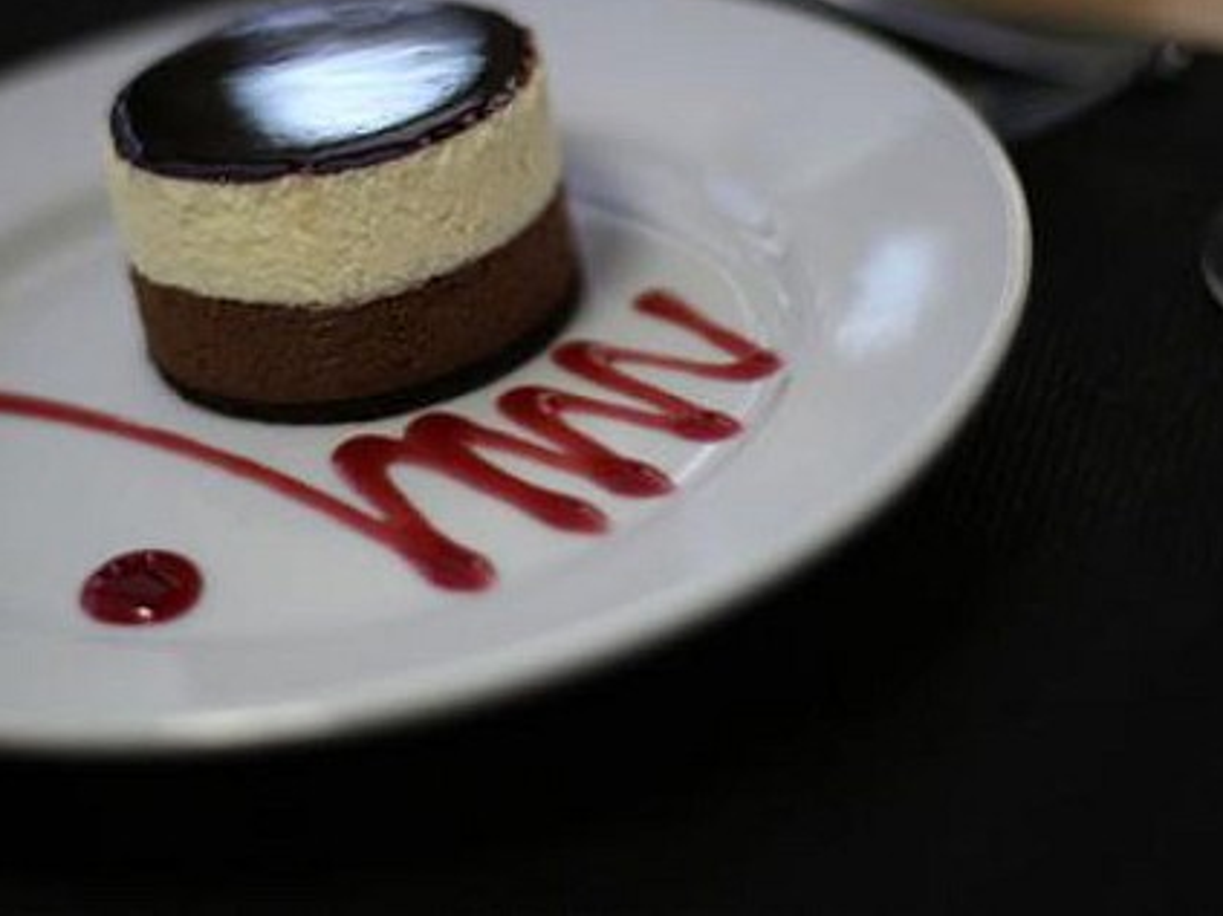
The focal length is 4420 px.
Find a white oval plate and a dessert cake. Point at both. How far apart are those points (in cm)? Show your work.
White oval plate: pixel (293, 599), depth ≈ 65.1 cm
Dessert cake: pixel (345, 209), depth ≈ 68.4 cm
Difference across the image ≈ 5.8 cm
Depth difference = 68.4 − 65.1 = 3.3 cm
Total distance = √(difference across the image² + depth difference²) = √(5.8² + 3.3²) = 6.7 cm
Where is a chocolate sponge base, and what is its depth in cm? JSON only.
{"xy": [371, 336], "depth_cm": 69.5}
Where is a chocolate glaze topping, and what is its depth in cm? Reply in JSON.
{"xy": [319, 88], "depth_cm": 70.4}
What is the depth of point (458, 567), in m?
0.651
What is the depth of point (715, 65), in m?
0.766
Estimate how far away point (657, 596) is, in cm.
59.7
